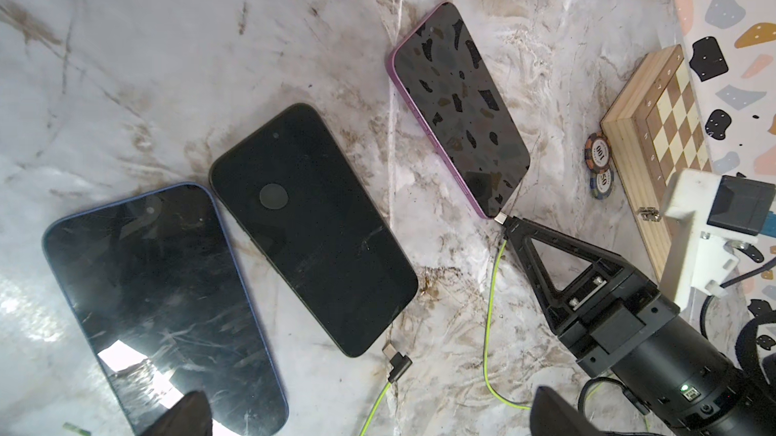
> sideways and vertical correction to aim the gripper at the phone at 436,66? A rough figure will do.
45 mm right and 65 mm up to line up with the phone at 436,66.
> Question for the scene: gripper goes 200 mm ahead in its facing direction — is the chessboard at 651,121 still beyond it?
yep
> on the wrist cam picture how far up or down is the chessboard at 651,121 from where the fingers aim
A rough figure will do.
A correction of 9 mm up.
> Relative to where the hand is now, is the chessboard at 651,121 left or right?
Looks like right.
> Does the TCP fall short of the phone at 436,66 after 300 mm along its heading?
nope
